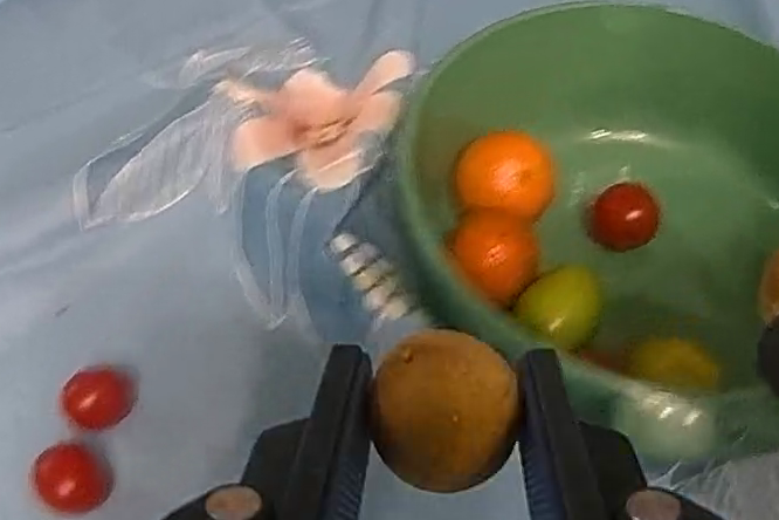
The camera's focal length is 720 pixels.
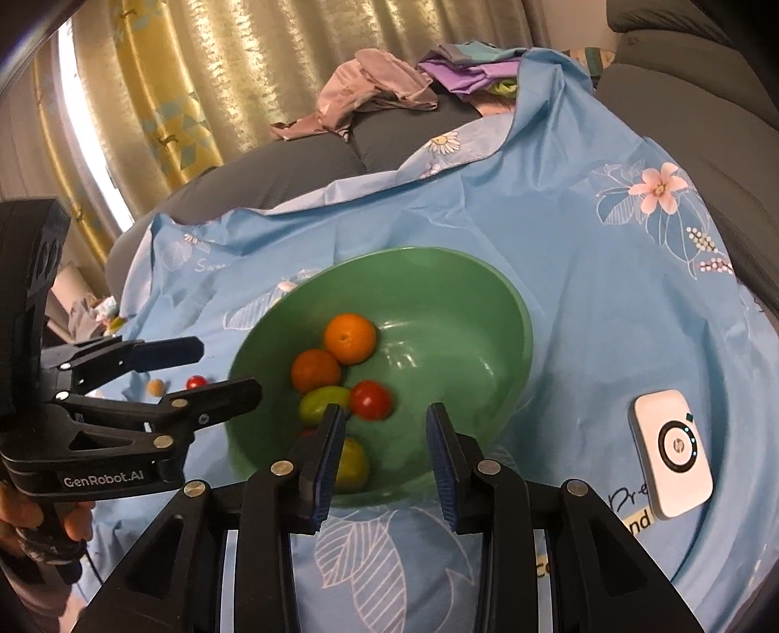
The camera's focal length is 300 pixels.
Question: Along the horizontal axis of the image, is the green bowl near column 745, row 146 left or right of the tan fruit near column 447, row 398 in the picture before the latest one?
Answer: right

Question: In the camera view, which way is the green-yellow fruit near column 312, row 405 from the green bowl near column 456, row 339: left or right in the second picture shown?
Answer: left

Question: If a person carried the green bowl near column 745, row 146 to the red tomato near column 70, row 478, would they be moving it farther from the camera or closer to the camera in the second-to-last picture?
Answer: closer

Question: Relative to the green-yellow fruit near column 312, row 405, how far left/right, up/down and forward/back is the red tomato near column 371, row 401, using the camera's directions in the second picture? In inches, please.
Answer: right 1.8, up 0.2 and back 0.1

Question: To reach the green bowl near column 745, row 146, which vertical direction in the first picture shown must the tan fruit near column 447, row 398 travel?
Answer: up

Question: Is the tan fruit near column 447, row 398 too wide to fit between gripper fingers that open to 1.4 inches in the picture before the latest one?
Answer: no

